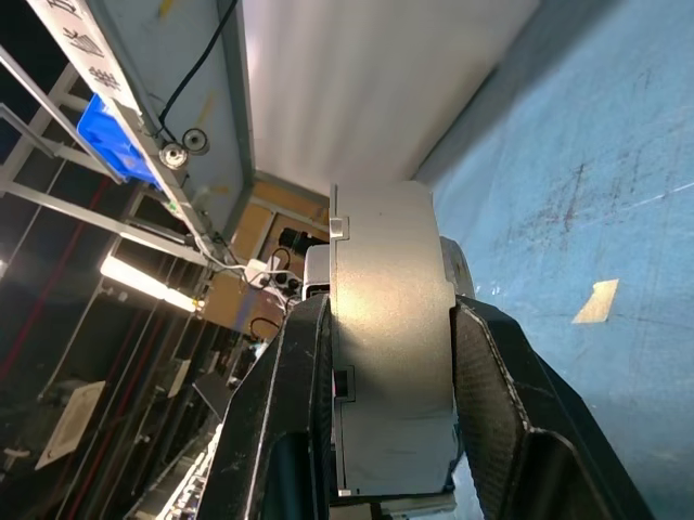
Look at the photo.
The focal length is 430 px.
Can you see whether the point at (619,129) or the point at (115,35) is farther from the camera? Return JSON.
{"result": "point at (115,35)"}
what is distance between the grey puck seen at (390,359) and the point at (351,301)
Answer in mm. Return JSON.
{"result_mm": 14}
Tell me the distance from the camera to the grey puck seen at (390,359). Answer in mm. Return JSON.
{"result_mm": 89}
